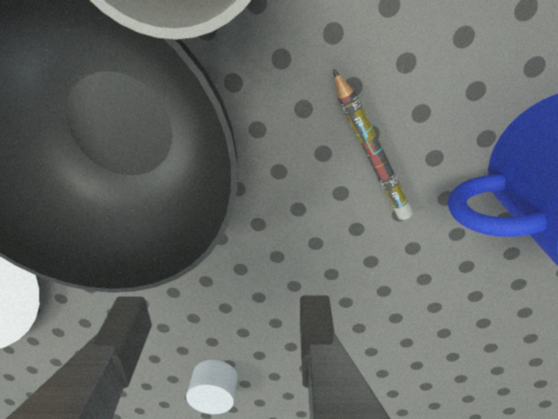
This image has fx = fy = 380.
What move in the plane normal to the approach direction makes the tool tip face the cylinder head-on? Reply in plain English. Depth aside, aligning with the cylinder needs a move of 4.1 cm to the left and 21.2 cm down.
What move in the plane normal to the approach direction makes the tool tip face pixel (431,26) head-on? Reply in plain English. Depth aside, aligning with pixel (431,26) needs a move of 9.8 cm to the right and 7.1 cm up.
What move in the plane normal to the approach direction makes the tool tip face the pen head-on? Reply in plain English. Depth aside, aligning with the pen needs a move of 7.3 cm to the right and 0.6 cm up.
